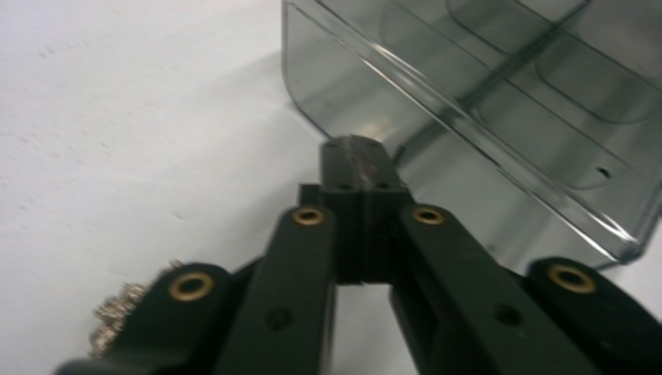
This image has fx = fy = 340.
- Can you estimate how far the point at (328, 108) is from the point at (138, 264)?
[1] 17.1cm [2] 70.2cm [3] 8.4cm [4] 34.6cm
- 3
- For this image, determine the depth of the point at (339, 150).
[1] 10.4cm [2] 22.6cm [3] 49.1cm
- 1
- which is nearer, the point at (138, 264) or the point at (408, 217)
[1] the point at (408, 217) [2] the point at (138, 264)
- 1
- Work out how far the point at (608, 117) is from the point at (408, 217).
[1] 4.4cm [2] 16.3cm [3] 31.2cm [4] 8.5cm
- 2
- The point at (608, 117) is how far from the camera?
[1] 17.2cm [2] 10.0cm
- 1
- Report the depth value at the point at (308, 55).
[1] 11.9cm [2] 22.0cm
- 1
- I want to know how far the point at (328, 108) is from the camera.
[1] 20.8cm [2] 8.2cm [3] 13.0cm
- 3
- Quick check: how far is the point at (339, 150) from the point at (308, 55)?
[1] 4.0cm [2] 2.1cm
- 1
